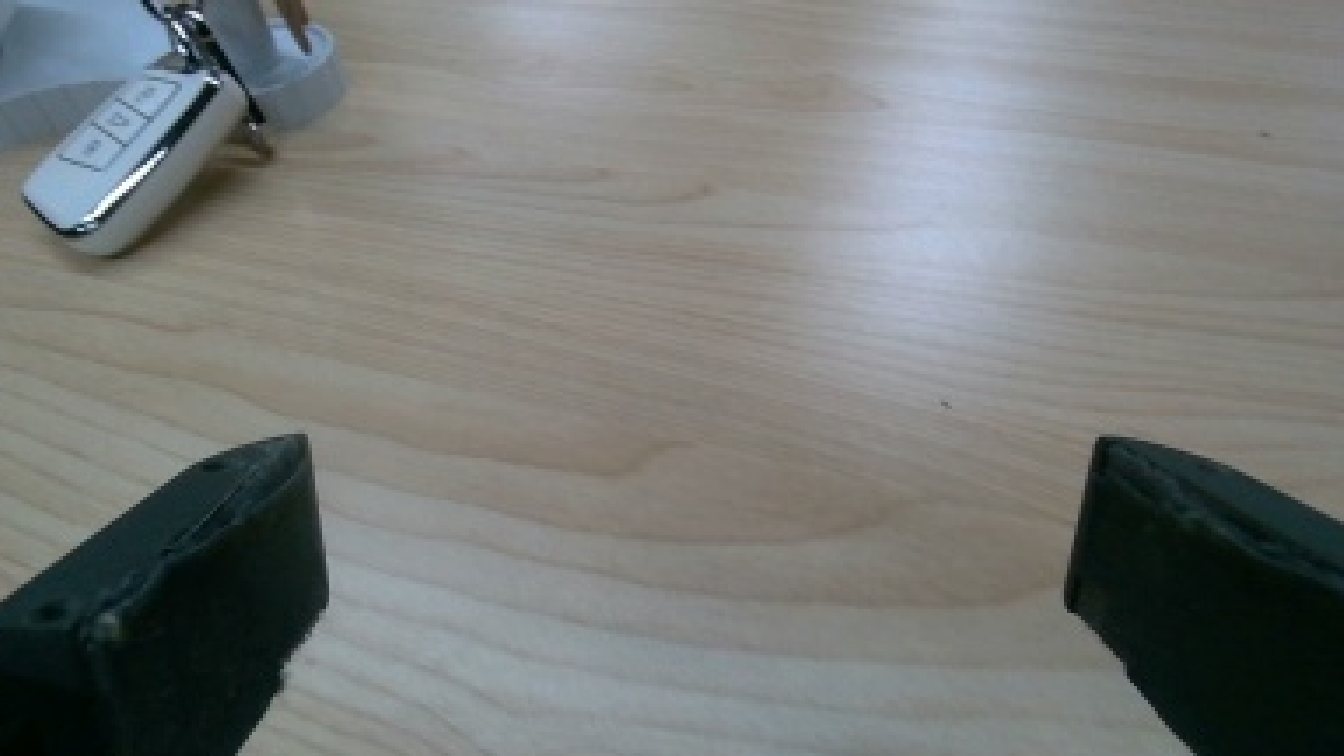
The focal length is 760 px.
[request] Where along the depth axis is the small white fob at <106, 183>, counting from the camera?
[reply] 21.1 centimetres
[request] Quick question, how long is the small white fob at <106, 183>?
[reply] 6.4 centimetres
